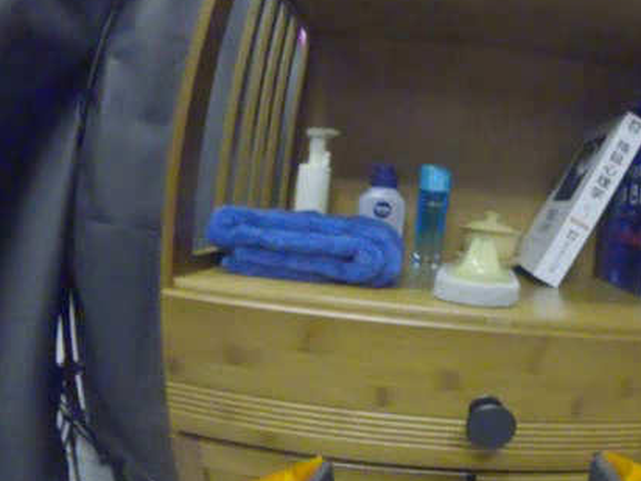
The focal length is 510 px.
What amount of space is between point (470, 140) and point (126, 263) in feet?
1.920

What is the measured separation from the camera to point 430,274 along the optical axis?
583 mm

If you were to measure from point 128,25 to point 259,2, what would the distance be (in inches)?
15.95

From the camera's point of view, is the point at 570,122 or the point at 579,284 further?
the point at 570,122

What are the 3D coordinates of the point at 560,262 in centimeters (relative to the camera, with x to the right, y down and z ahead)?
(27.3, 2.7, 53.7)

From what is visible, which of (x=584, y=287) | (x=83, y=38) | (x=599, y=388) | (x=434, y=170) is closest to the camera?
(x=599, y=388)

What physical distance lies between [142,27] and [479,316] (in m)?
0.778

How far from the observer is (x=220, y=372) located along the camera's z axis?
0.419m

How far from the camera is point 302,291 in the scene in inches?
17.27

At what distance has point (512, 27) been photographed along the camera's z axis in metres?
0.583

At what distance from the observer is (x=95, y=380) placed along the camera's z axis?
82.6cm

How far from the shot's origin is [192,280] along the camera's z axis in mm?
444

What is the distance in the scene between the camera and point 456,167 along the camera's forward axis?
72.8 cm

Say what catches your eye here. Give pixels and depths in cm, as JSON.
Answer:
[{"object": "pale lidded jar", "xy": [479, 266], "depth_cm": 42.3}, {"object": "closed drawer", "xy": [467, 375], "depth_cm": 38.1}, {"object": "wooden cabinet", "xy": [241, 344], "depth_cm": 41.4}, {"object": "folded blue towel", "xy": [307, 246], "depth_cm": 45.9}]

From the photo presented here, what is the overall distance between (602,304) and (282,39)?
531mm

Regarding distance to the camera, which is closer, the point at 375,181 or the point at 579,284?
the point at 579,284

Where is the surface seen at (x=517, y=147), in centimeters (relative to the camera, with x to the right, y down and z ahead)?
(28.5, -16.4, 70.9)

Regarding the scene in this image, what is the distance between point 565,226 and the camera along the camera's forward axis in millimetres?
539
